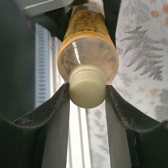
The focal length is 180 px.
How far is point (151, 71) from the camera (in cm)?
43.9
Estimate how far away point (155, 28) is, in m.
0.472
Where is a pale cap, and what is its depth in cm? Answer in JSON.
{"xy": [86, 88], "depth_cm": 13.2}
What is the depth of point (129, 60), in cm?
45.8
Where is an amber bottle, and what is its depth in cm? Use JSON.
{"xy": [87, 47], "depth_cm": 15.8}
